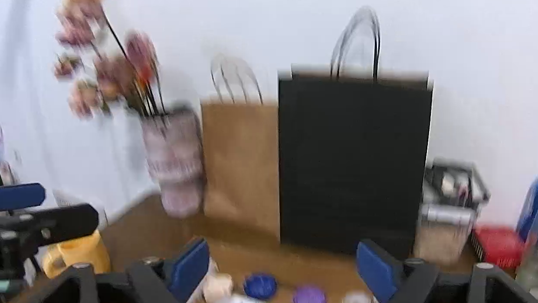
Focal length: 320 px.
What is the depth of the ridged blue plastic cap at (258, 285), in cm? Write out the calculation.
Physical span ≈ 5.7 cm
Opposite edges: (243, 282), (277, 290)
Span in pixels = √((277 − 243)² + (290 − 282)²) = 35 px
Distance = focal length × physical span / span in pixels = 320 × 5.7 / 35 = 52.1 cm
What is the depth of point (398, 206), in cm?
51.6
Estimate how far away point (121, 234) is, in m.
0.673
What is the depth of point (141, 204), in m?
0.795
